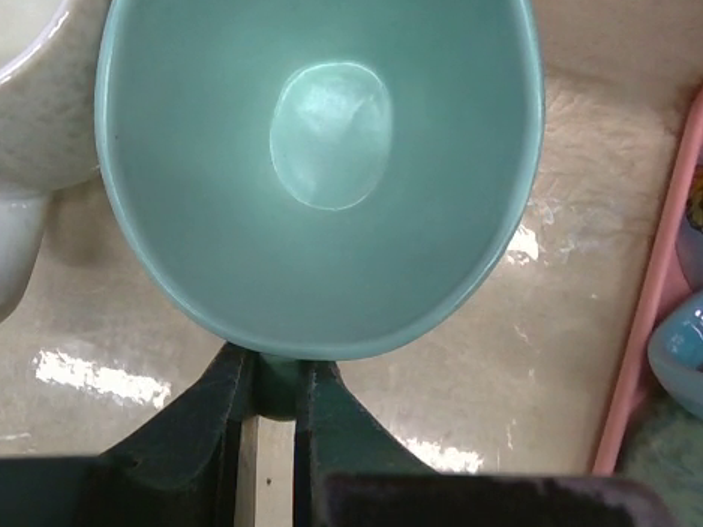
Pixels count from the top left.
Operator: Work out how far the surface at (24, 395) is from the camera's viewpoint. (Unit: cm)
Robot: 18.7
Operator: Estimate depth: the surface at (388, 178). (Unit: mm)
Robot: 151
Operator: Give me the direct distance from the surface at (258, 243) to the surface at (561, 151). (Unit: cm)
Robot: 12.1
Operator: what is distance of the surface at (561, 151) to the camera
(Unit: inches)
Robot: 8.2
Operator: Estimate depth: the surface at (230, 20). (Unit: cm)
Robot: 13.2
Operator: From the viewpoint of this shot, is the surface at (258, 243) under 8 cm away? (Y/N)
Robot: N
